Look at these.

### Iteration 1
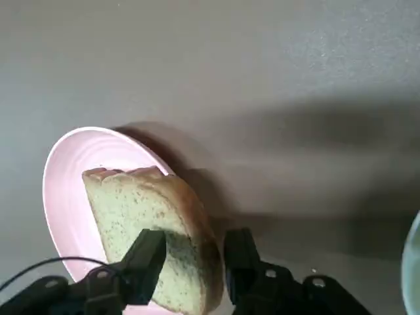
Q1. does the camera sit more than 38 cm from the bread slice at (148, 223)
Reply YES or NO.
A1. NO

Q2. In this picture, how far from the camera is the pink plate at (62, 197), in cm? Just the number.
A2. 26.4

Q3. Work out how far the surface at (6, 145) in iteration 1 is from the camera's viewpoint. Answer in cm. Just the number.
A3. 33.4

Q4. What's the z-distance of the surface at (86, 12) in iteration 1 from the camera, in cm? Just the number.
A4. 21.5


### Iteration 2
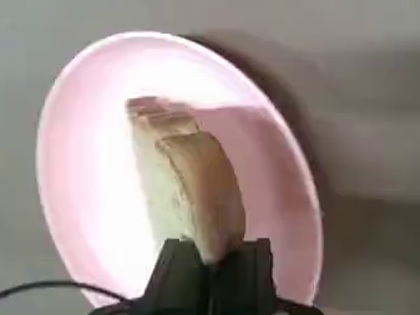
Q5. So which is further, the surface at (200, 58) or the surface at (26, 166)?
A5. surface at (26, 166)

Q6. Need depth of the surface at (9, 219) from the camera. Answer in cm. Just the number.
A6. 41.8


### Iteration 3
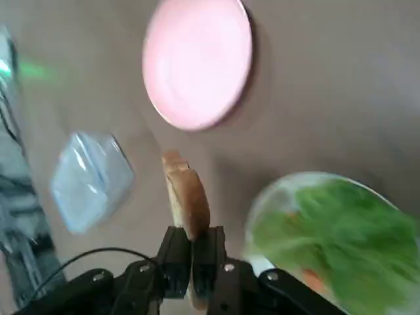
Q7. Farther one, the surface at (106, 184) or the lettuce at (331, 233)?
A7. surface at (106, 184)

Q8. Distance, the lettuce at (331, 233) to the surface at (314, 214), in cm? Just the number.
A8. 2.5

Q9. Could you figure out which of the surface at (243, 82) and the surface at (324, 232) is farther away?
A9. surface at (243, 82)

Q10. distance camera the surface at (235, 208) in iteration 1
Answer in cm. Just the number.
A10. 19.1

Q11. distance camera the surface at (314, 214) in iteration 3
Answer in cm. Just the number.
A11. 26.7

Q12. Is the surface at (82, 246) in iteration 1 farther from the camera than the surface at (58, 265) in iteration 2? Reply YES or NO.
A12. NO

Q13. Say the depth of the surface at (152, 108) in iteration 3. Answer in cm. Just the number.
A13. 45.8

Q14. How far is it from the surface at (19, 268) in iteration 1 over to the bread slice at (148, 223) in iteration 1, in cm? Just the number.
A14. 38.0

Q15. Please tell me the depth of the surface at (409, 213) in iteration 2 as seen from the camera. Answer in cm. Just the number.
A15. 22.6

